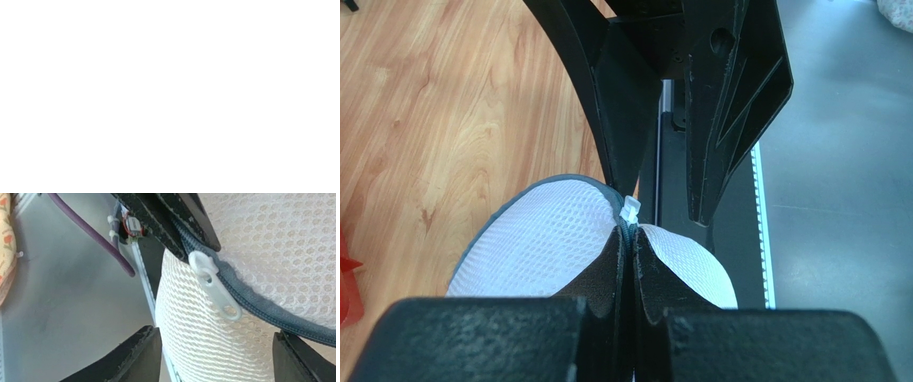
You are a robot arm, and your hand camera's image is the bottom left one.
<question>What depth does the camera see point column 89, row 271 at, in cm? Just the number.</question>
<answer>58.3</answer>
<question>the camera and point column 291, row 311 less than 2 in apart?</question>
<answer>no</answer>
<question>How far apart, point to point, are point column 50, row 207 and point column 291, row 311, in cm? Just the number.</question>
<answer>65.7</answer>
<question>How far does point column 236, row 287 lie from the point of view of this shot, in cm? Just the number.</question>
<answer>14.0</answer>
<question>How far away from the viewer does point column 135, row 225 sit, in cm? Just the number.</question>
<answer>52.2</answer>
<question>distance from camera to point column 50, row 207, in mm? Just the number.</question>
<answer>728</answer>
